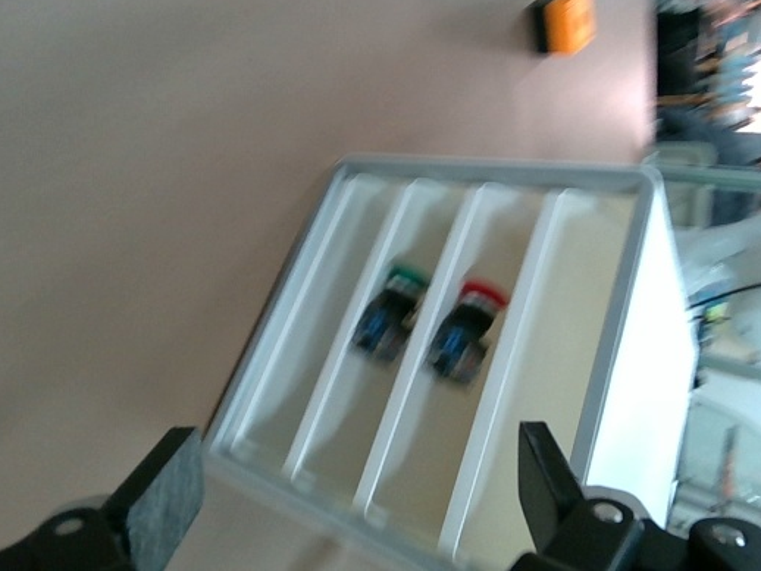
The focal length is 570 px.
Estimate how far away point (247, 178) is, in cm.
46.0
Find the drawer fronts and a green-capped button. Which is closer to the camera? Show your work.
Drawer fronts: at (409, 351), depth ~ 40.9 cm
Green-capped button: at (390, 304), depth ~ 45.3 cm
Depths: 40.9 < 45.3
Closer: drawer fronts
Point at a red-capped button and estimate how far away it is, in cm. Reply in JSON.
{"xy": [464, 326], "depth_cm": 42.7}
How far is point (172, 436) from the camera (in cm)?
14.3
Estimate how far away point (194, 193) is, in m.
0.421
